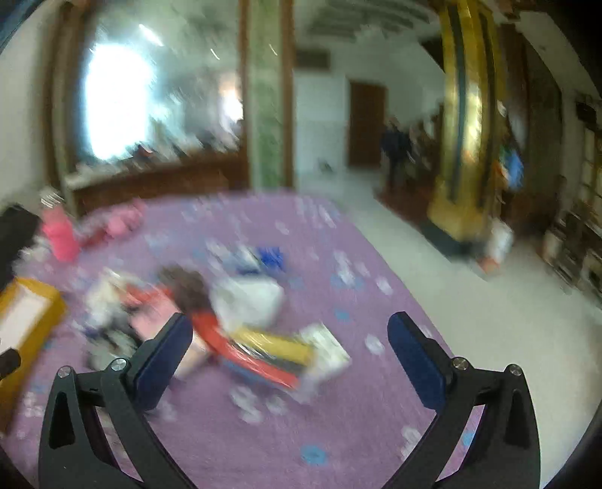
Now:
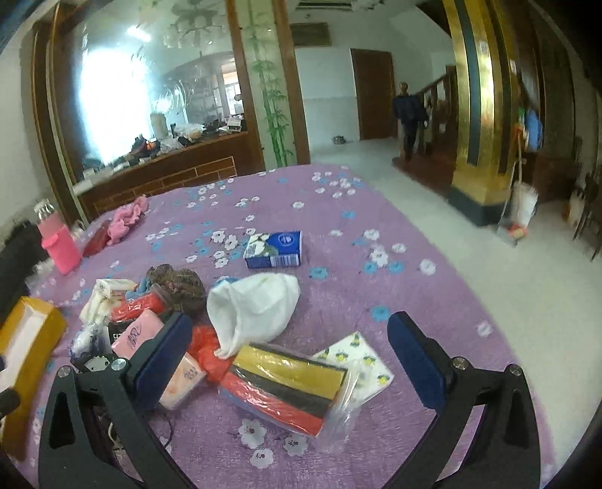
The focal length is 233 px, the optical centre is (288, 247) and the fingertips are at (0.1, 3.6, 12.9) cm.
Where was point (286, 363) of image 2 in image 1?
[272, 340]
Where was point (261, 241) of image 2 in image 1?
[250, 255]
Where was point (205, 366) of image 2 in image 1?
[211, 343]
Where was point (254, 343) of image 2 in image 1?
[249, 326]
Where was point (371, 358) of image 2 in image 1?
[334, 344]
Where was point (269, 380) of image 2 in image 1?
[260, 350]
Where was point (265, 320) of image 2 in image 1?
[256, 312]
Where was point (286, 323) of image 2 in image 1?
[271, 317]
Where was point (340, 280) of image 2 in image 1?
[314, 291]
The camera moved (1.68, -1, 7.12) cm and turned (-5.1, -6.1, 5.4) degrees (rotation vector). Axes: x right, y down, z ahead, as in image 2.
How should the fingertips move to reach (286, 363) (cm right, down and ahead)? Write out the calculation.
Match in image 1: (272, 340)
Lens distortion: too large to triangulate
Depth: about 14.5 cm
Right of the camera: about -0.2 cm
Down from the camera: about 7.9 cm
From the fingertips = (right, down, depth) - fingertips = (-0.2, 7.9, 14.5) - (0.1, 3.6, 12.9) = (-0.3, 4.3, 1.6) cm
Between the fingers? no
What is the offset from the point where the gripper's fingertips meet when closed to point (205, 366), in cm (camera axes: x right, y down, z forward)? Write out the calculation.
Match in image 1: (211, 343)
Lens distortion: too large to triangulate
Depth: about 15.9 cm
Right of the camera: about -6.6 cm
Down from the camera: about 9.4 cm
From the fingertips = (right, down, depth) - fingertips = (-6.6, 9.4, 15.9) - (0.1, 3.6, 12.9) = (-6.7, 5.8, 3.0) cm
Between the fingers? no
